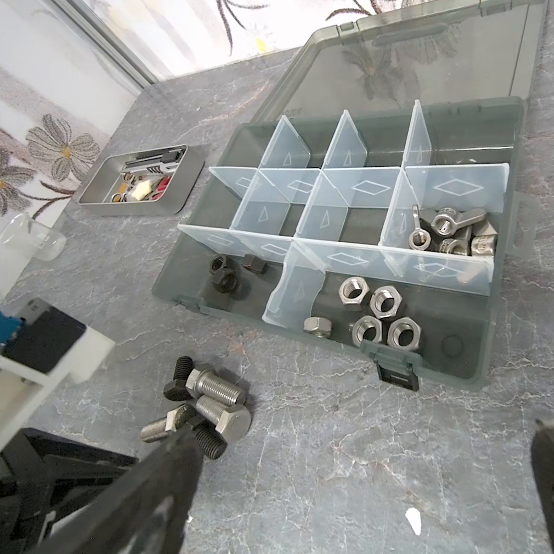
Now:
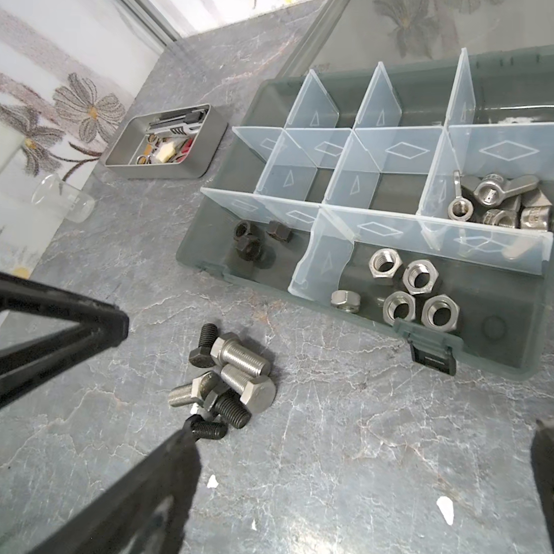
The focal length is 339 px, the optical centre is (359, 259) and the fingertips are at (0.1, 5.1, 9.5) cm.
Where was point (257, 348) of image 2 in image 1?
[233, 378]
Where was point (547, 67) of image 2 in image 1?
[488, 116]
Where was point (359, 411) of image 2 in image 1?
[332, 433]
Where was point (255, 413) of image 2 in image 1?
[231, 442]
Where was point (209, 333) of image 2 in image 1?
[184, 365]
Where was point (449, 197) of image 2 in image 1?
[409, 229]
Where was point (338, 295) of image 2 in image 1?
[310, 321]
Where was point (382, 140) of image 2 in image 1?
[349, 179]
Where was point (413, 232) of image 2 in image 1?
[377, 261]
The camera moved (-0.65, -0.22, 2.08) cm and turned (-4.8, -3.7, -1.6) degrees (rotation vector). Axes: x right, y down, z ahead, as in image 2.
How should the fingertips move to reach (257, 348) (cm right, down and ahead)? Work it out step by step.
In image 1: (233, 378)
Lens distortion: small
With the camera's turn undone = (233, 378) rotated by (4.8, 3.7, 1.6) degrees = (257, 342)
Shift in y = 342 - 348 = -6 px, too small to triangulate
Estimated depth ≈ 29.3 cm
Right of the camera ≈ -8.8 cm
Down from the camera ≈ 7.2 cm
From the fingertips = (right, down, depth) - fingertips = (-8.8, 7.2, 29.3) - (0.1, 5.1, 9.5) = (-8.9, 2.1, 19.8) cm
Is that point where the fingertips would close? no
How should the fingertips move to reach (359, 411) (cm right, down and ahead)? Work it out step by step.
In image 1: (332, 433)
Lens distortion: small, but non-square pixels can throw off triangulation
Estimated depth ≈ 23.3 cm
Right of the camera ≈ 0.0 cm
Down from the camera ≈ 9.8 cm
From the fingertips = (right, down, depth) - fingertips = (0.0, 9.8, 23.3) - (0.1, 5.1, 9.5) = (-0.1, 4.7, 13.8) cm
Is that point where the fingertips would close? no
